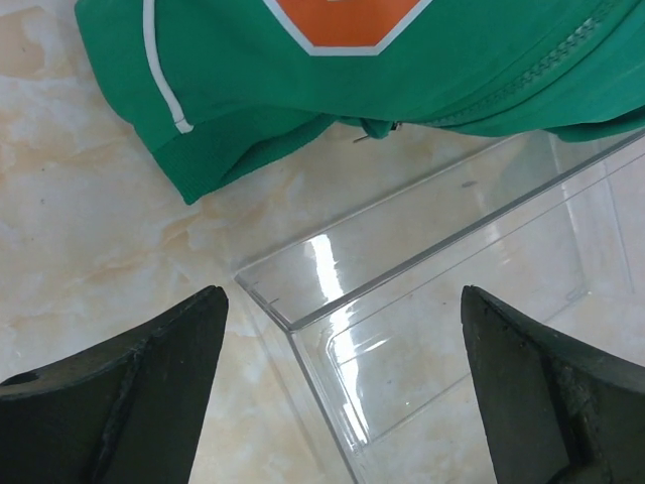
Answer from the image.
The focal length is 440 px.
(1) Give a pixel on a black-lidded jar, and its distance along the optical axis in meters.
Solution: I can't answer that: there isn't a black-lidded jar in the photo.
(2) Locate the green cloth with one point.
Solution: (431, 61)
